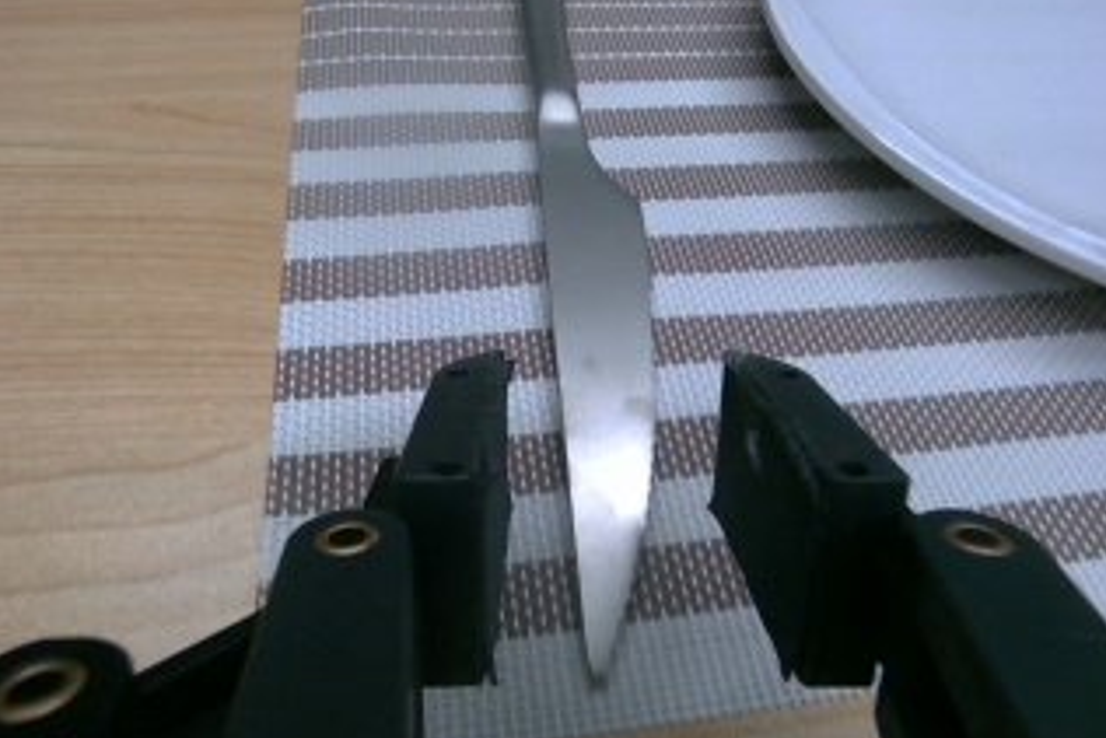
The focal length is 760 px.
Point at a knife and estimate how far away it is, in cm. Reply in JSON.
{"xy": [593, 229], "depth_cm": 15.7}
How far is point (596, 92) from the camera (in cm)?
18.9
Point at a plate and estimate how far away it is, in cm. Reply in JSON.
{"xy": [1051, 82], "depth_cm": 19.9}
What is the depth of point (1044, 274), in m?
0.162
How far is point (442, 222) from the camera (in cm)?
15.9
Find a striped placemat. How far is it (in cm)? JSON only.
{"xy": [1072, 414], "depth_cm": 14.1}
